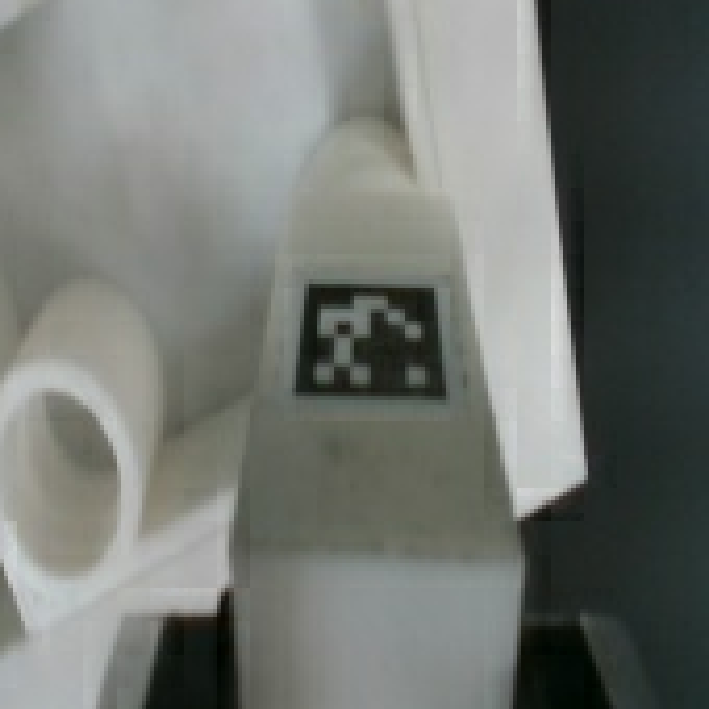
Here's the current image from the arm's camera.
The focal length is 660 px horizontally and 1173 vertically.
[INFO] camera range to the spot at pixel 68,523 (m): 0.153
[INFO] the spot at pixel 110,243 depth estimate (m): 0.153
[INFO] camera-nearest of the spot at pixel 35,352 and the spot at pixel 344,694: spot at pixel 344,694
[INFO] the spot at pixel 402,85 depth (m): 0.124
